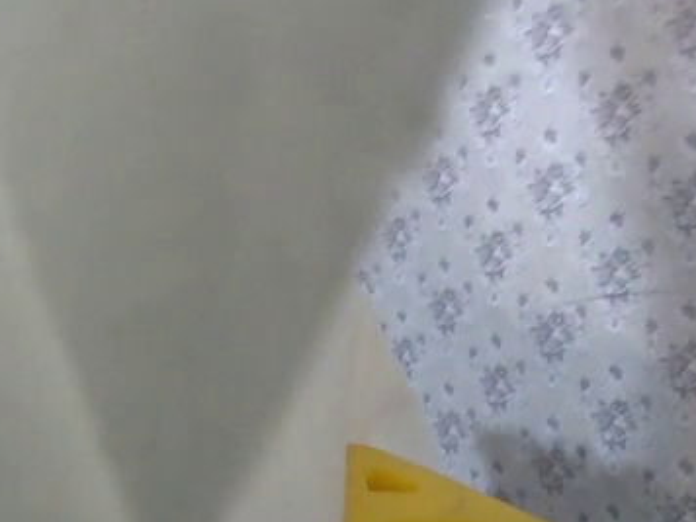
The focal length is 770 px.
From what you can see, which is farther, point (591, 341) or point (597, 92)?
point (591, 341)

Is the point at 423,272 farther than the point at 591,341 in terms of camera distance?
Yes

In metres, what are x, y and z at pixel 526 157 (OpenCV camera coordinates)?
(0.153, -0.090, 0.658)

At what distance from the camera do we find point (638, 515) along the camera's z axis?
66.8 centimetres

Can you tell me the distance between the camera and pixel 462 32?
0.652 m

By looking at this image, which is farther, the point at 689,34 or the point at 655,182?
the point at 655,182

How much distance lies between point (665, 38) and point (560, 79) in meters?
0.089

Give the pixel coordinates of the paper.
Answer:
(81, 219)

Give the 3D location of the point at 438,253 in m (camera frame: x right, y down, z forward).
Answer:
(0.088, -0.009, 0.752)

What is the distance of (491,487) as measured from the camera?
2.543 feet

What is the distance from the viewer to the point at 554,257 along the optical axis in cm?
66.3

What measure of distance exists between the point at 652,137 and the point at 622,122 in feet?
0.084

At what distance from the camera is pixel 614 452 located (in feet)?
2.196

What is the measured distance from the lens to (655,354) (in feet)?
2.033

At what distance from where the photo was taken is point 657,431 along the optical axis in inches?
25.00

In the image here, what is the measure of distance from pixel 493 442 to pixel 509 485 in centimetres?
4.3

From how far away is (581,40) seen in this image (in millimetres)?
598

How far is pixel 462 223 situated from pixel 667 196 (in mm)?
196
